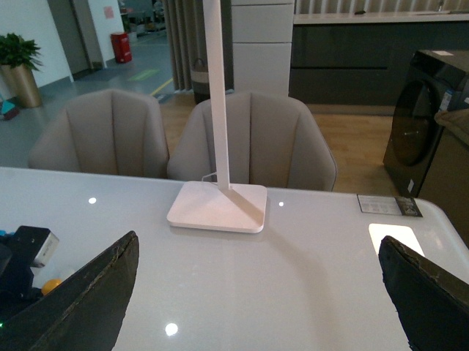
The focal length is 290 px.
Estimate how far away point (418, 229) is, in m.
0.640
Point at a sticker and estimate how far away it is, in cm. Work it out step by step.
Pixel: (383, 205)
Opposite edges: (359, 203), (417, 207)
Size in pixels = √((417 - 359)² + (207 - 203)²) = 58 px
Physical size ≈ 13.3 cm
Depth = focal length · physical size / size in pixels = 290 · 13.3 / 58 = 66.5 cm
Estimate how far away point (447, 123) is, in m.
1.437
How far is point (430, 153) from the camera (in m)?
1.634
